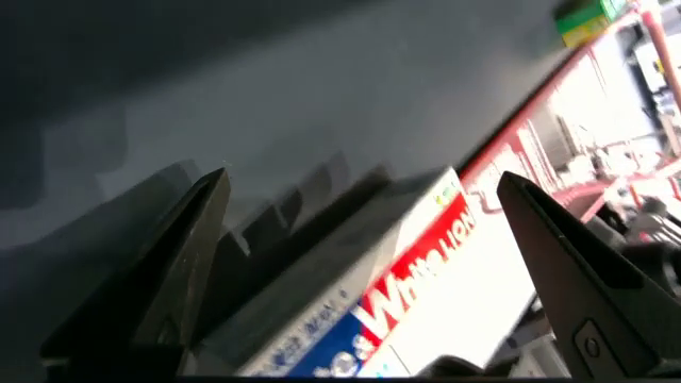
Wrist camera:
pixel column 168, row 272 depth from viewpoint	78 millimeters
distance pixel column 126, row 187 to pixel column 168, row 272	76 millimeters
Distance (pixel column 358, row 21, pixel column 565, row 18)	322 millimeters
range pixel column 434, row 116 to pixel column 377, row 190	79 millimeters
